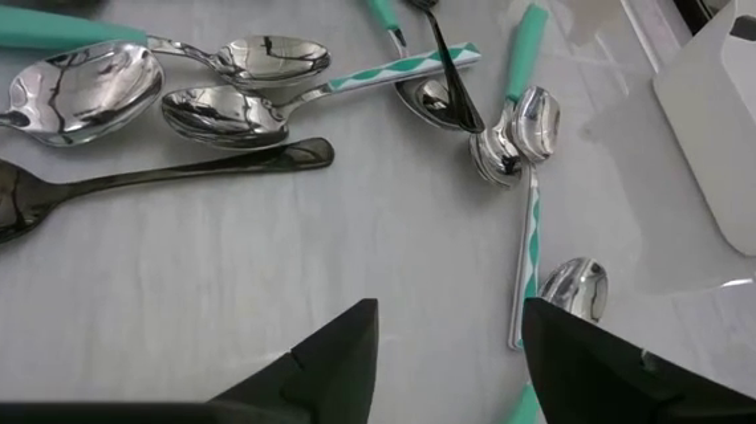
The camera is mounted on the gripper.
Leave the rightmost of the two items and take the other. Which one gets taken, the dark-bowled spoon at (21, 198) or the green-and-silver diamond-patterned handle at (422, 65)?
the dark-bowled spoon
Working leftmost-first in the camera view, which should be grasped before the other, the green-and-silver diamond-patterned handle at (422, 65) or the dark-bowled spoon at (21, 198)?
the dark-bowled spoon
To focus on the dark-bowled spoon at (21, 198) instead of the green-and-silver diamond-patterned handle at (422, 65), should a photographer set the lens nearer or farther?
nearer
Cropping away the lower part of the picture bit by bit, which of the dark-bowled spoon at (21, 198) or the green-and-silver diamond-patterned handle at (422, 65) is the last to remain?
the green-and-silver diamond-patterned handle
